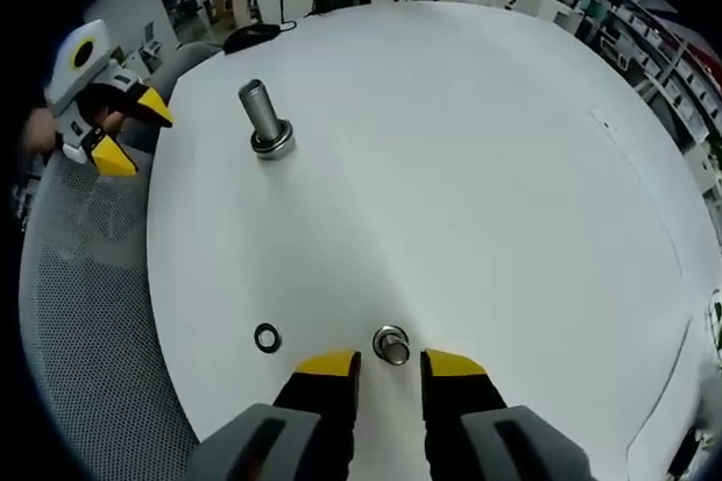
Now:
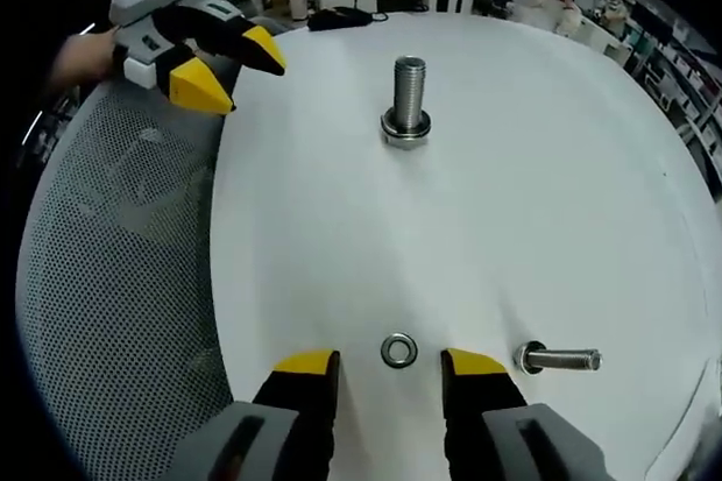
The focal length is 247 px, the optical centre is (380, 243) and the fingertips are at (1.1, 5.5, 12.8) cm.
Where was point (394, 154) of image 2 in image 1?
[265, 167]
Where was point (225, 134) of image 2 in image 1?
[153, 178]
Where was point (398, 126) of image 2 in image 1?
[264, 140]
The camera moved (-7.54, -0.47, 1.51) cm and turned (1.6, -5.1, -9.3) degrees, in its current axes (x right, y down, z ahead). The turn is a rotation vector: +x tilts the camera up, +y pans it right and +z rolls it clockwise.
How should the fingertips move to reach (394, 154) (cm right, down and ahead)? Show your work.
In image 1: (265, 167)
Lens distortion: too large to triangulate
Depth by eye ≈ 17.3 cm
Right of the camera ≈ 1.0 cm
Down from the camera ≈ -6.6 cm
Offset = (right, down, depth) − fingertips = (1.0, -6.6, 17.3) − (1.1, 5.5, 12.8) = (-0.1, -12.1, 4.5) cm
Between the fingers? no
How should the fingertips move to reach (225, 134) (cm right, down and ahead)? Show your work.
In image 1: (153, 178)
Lens distortion: too large to triangulate
Depth by eye ≈ 19.7 cm
Right of the camera ≈ -15.9 cm
Down from the camera ≈ -11.2 cm
Offset = (right, down, depth) − fingertips = (-15.9, -11.2, 19.7) − (1.1, 5.5, 12.8) = (-17.0, -16.7, 6.9) cm
Between the fingers? no
